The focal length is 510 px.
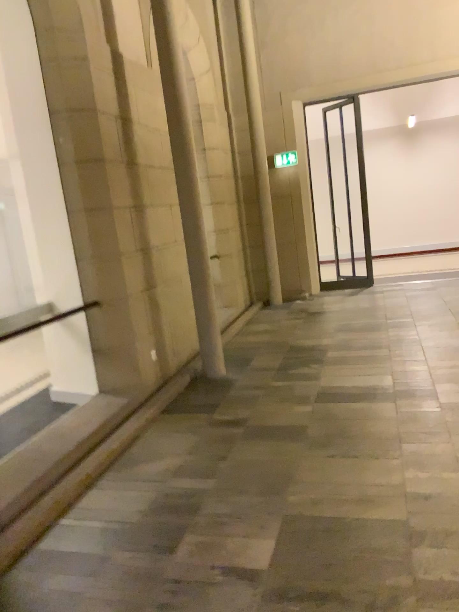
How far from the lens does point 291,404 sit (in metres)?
3.99

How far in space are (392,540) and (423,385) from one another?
1927 mm

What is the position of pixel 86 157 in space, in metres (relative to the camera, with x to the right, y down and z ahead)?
(-1.16, -1.15, 4.17)

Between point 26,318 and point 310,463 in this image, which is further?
point 26,318

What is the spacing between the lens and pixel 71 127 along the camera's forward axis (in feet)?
13.4

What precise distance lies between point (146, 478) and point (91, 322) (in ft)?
5.47

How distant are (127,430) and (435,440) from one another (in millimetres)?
2105

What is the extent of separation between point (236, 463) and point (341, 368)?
181cm

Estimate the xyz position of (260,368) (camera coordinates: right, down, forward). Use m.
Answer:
(0.31, 0.66, 4.94)

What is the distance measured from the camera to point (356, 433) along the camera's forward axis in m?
3.38

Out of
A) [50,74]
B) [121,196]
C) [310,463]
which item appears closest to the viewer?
[310,463]

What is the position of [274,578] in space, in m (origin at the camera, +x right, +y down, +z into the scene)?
(0.20, 1.17, 2.16)

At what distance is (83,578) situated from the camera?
2.29 metres

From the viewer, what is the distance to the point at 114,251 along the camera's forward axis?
171 inches

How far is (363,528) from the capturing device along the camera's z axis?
95.0 inches

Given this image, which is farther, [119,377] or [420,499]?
[119,377]

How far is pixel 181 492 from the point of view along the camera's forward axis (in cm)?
292

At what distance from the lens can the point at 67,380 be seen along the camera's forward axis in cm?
470

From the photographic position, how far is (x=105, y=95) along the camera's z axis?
14.2 ft

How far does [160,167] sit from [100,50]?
1107mm

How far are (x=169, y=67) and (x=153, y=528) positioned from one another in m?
3.71

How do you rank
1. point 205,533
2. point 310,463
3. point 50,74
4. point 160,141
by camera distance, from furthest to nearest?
point 160,141
point 50,74
point 310,463
point 205,533

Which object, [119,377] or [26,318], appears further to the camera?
[119,377]
